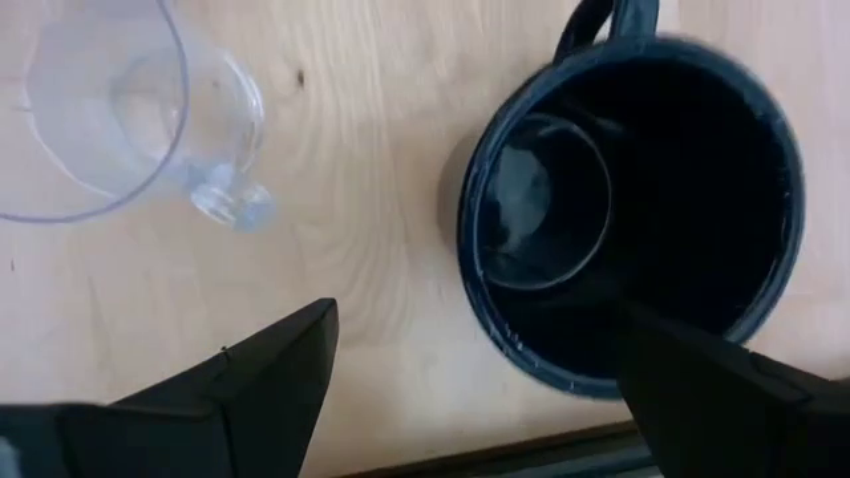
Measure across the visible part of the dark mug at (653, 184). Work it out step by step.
Actual size ~ 10.0 cm
Edge pixels: (509, 359), (747, 71)
Apparent size = sqrt((747 - 509)**2 + (359 - 71)**2) = 374 px
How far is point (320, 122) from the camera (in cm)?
18.4
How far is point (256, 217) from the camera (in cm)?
18.7
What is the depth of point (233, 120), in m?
0.180
